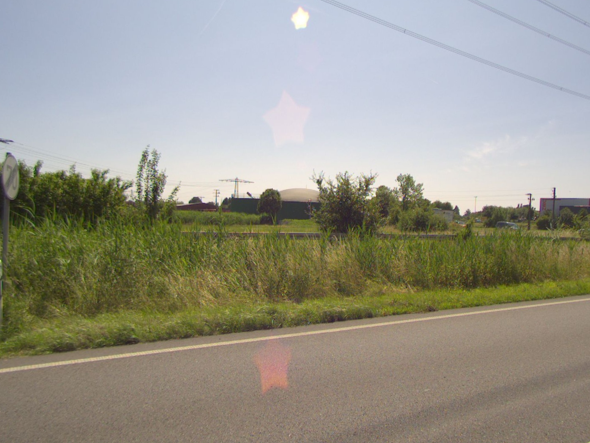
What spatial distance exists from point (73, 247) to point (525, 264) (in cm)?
1273

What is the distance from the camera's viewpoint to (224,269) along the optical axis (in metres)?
9.96

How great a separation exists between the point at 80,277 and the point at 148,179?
27.5 feet

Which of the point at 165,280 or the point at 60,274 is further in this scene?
the point at 165,280

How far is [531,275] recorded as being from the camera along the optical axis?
13536 mm

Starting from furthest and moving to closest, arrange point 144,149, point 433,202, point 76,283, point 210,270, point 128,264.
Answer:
point 433,202 > point 144,149 > point 210,270 > point 128,264 > point 76,283

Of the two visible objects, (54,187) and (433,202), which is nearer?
(54,187)

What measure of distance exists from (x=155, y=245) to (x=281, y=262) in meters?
2.90

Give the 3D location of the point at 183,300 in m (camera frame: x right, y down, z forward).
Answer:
(-2.12, 1.45, 7.89)

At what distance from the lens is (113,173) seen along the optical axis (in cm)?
1564

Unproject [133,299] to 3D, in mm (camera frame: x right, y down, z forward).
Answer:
(-2985, 1377, 7677)

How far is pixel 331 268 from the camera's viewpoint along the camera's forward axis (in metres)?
10.0

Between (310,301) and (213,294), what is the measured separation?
2004mm

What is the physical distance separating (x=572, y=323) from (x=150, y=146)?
1399 cm

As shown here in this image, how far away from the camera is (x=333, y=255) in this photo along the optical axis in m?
10.2

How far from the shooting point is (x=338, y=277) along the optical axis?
9.78 m

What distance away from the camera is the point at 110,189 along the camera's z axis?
49.1ft

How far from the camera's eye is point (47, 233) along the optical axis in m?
7.38

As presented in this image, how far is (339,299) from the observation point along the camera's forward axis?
8184 mm

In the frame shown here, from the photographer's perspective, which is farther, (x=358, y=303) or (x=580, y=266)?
(x=580, y=266)

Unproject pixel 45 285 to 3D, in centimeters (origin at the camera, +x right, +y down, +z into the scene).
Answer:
(-448, 112, 747)

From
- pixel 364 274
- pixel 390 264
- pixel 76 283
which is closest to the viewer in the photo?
pixel 76 283

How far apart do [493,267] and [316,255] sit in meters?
5.91
